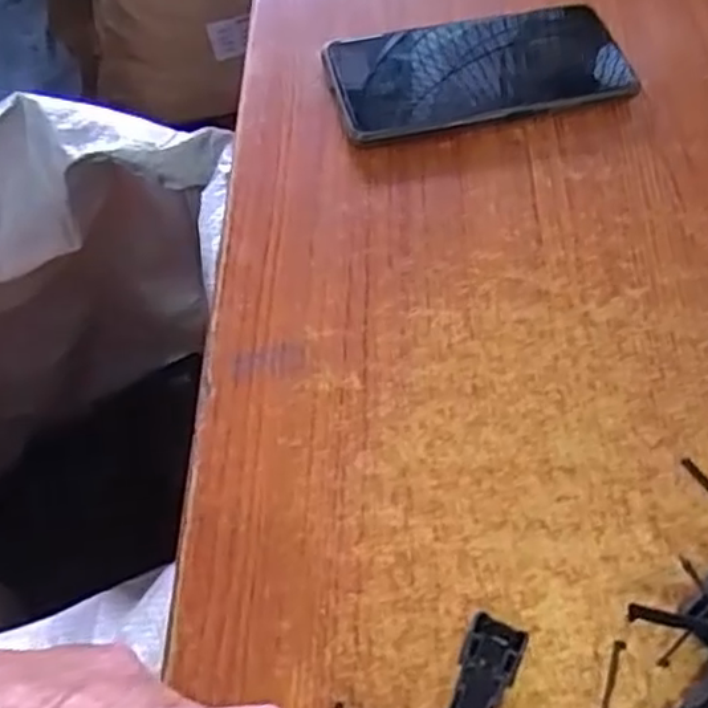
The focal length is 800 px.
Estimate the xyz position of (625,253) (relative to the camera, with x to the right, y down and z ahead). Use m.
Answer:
(0.136, -0.050, 0.388)

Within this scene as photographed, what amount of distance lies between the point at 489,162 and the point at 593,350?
4.70 inches

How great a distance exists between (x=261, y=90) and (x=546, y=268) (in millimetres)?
187

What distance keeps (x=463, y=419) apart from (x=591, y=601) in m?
0.088

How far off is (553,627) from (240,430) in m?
0.147

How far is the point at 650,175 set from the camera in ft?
1.349

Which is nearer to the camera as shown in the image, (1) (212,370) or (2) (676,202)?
(1) (212,370)

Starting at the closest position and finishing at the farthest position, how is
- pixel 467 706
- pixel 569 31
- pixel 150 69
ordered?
pixel 467 706, pixel 569 31, pixel 150 69

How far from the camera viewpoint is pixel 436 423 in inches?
13.70

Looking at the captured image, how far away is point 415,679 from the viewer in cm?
30.3

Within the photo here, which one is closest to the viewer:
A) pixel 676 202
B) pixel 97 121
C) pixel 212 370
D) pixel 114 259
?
pixel 212 370

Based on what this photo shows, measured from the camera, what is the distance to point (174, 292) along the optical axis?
715mm

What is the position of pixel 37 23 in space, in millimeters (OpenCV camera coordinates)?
(-367, -386, 936)

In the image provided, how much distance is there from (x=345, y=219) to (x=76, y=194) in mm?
222

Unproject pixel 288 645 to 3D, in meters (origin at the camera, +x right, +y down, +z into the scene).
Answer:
(-0.023, 0.106, 0.310)

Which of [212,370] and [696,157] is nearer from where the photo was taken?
[212,370]

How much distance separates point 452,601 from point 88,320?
0.502m

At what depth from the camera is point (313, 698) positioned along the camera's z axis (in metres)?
0.302

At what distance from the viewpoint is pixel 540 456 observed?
0.341 metres

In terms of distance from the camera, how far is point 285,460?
34.2cm

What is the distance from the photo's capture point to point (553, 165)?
0.413 m

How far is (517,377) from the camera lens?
1.174ft

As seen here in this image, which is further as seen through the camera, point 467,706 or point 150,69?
point 150,69
